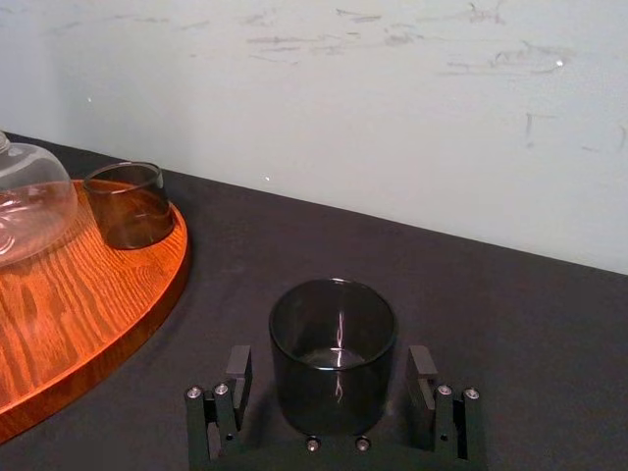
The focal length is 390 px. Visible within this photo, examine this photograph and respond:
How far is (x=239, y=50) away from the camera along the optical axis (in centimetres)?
39.0

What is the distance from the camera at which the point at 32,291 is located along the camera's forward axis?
0.307 meters

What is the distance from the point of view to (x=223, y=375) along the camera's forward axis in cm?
23.7

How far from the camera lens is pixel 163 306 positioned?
27.9 centimetres

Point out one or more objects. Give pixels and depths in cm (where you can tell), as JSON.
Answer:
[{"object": "dark glass", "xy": [333, 339]}, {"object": "teapot", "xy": [29, 200], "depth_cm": 32.6}, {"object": "table", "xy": [491, 324], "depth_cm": 27.0}, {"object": "tray", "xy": [89, 294], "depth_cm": 30.2}]

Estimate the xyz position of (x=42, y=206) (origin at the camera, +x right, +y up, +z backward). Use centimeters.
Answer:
(-23.9, 3.1, -33.5)

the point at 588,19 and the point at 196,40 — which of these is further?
the point at 196,40

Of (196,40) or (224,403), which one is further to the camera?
(196,40)

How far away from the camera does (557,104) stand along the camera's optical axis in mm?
285

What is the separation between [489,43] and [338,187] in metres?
0.189

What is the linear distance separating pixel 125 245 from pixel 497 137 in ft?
1.098

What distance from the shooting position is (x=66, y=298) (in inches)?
11.78

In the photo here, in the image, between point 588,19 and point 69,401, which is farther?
point 588,19

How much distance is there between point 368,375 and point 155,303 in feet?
0.552

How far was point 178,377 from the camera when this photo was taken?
0.237 meters

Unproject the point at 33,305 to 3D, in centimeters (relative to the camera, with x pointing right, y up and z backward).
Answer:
(-21.6, -4.9, -29.3)

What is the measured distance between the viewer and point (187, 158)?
0.501 m
